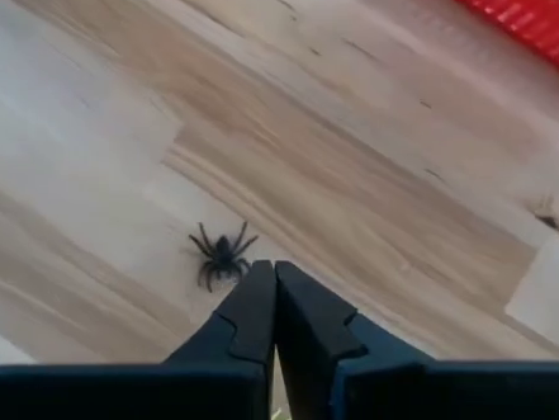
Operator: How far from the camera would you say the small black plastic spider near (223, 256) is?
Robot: 7.3 inches
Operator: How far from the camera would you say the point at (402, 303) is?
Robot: 7.6 inches
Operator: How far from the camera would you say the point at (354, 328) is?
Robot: 2.8 inches
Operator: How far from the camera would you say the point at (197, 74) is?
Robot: 7.5 inches
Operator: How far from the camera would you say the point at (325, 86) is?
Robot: 7.7 inches
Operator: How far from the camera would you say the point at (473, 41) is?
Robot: 8.1 inches
